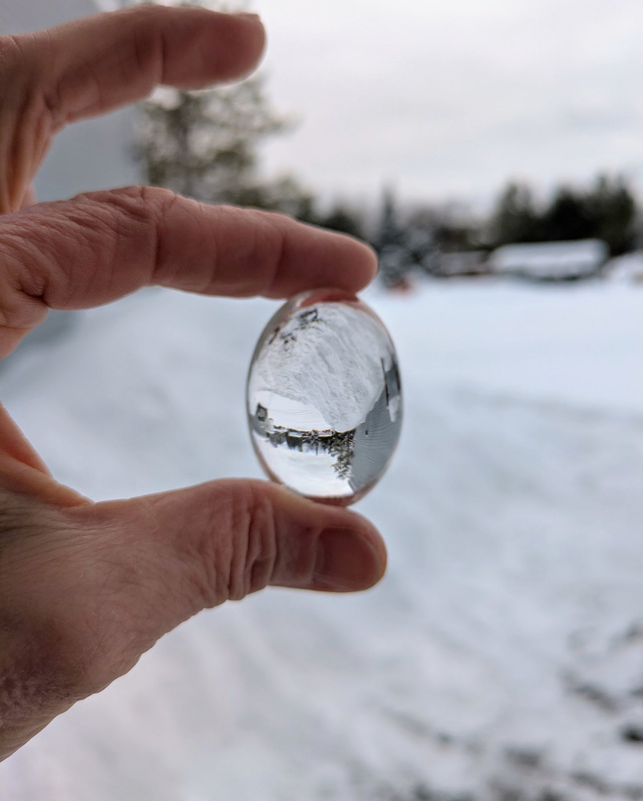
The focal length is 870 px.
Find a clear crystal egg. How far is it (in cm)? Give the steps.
Pixel: (325, 397)
Endpoints: (321, 290), (328, 501)
Size in pixels = √((328 - 321)² + (501 - 290)²) = 211 px
True size ≈ 4.1 cm
Depth = focal length × true size / size in pixels = 870 × 4.1 / 211 = 16.9 cm
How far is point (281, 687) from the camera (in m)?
0.236
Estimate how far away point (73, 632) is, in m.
0.137
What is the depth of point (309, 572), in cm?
17.0
